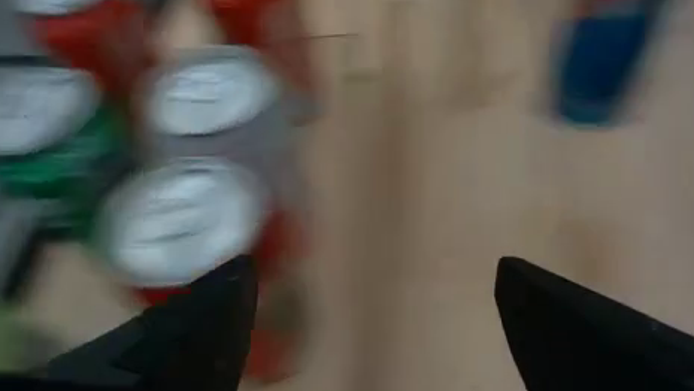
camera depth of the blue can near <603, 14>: 23.9 cm
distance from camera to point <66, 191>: 22.2 cm
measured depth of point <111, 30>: 27.3 cm
